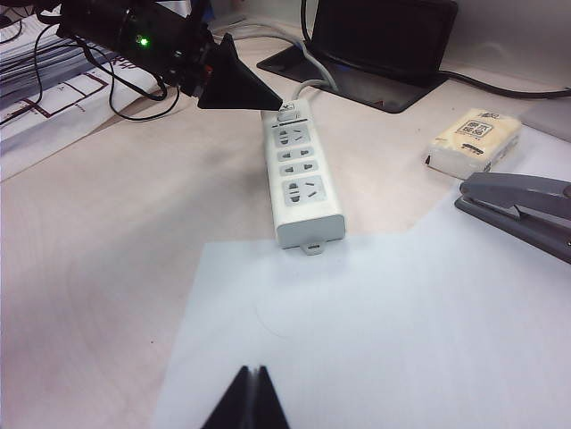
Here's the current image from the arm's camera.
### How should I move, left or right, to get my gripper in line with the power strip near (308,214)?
Right

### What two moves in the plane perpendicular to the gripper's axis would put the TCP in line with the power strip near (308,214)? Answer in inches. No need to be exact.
1 inch right, 3 inches down

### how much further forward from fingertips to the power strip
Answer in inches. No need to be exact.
Around 8 inches

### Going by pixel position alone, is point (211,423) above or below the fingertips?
Below

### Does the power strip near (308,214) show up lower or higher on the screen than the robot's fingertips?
Higher

